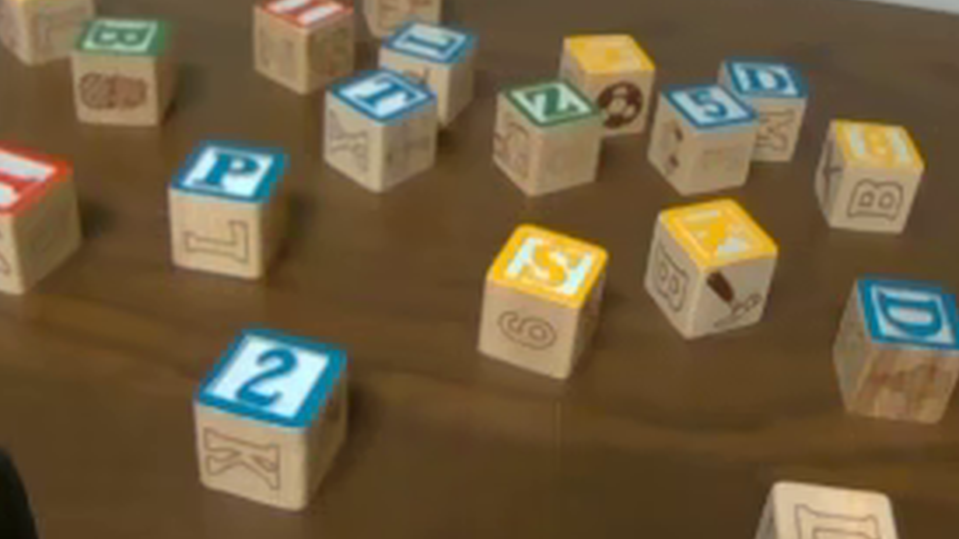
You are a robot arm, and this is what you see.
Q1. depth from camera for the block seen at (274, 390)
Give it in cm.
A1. 28.3 cm

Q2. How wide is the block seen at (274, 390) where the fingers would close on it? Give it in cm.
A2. 3.9 cm

